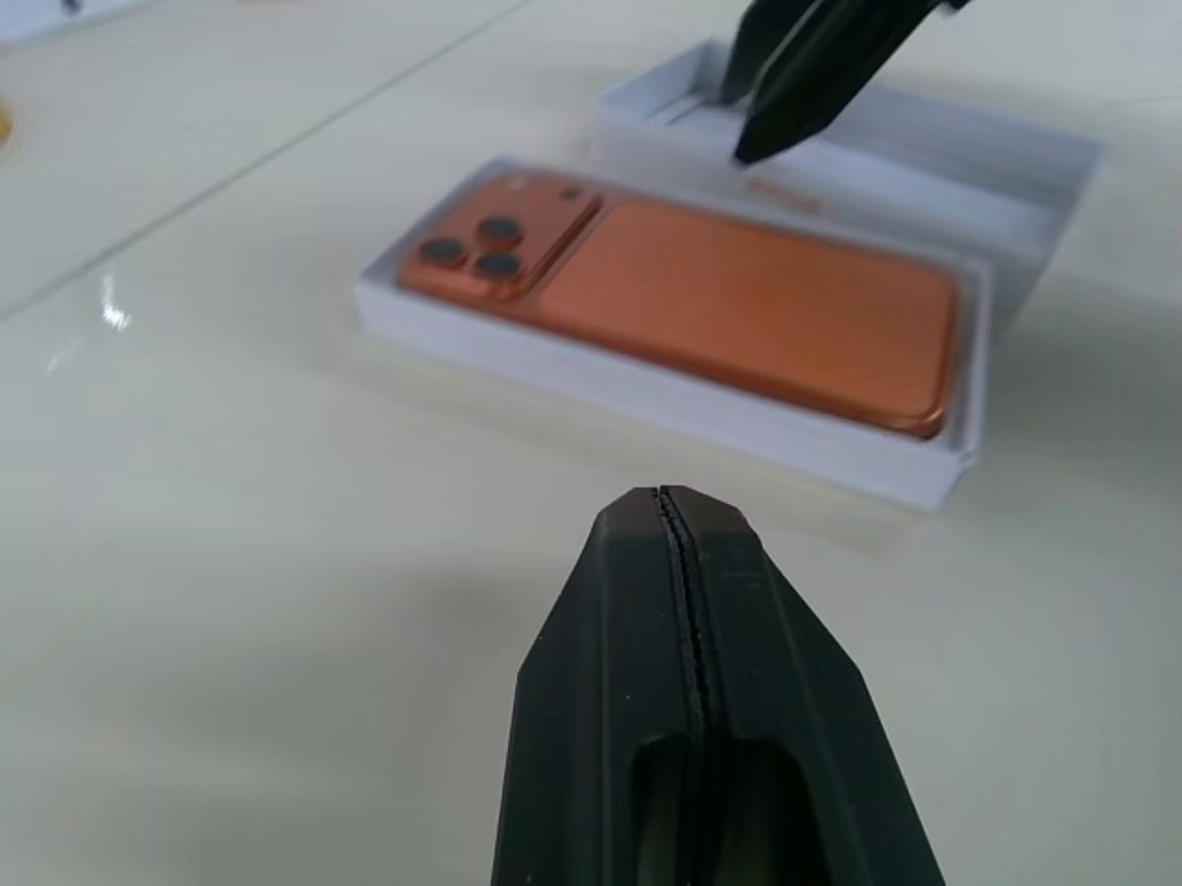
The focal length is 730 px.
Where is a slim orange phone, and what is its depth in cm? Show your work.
Position in the image: (880, 333)
Opposite edges: (441, 220), (953, 359)
Size in pixels = √((953 - 441)² + (359 - 220)²) = 531 px
Physical size ≈ 15.6 cm
Depth = focal length · physical size / size in pixels = 730 · 15.6 / 531 = 21.4 cm
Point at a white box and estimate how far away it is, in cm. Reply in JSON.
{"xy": [913, 471], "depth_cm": 18.0}
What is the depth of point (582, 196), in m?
0.24
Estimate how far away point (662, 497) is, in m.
0.09
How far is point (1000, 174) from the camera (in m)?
0.29
